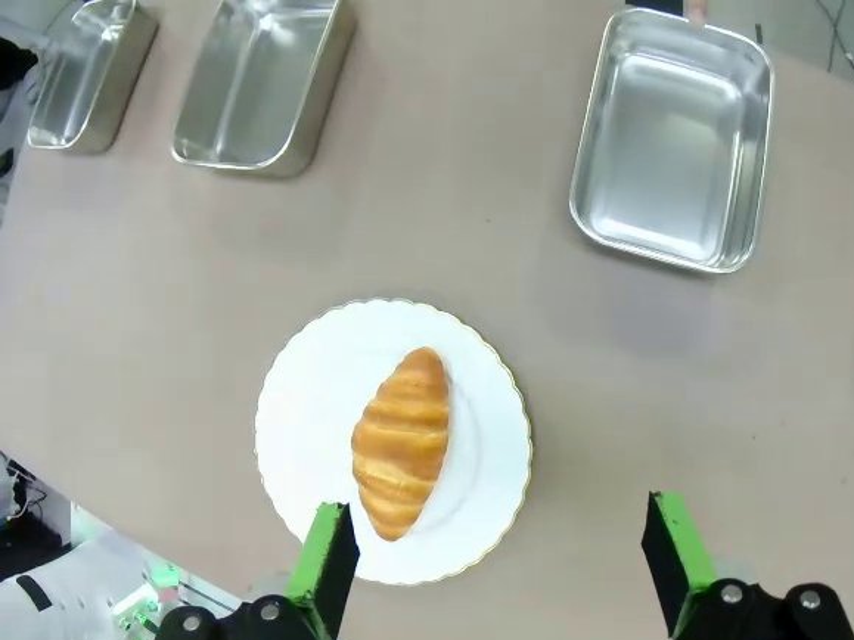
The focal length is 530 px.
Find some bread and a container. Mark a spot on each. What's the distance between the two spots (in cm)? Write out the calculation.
Bread: at (400, 443), depth ≈ 36.3 cm
Container: at (676, 139), depth ≈ 36.3 cm
Difference across the image ≈ 30.6 cm
Depth difference = 36.3 − 36.3 = 0.0 cm
Distance = √(difference across the image² + depth difference²) = √(30.6² + 0.0²) = 30.6 cm
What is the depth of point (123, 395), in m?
0.455
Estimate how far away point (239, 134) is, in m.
0.417
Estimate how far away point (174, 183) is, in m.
0.435
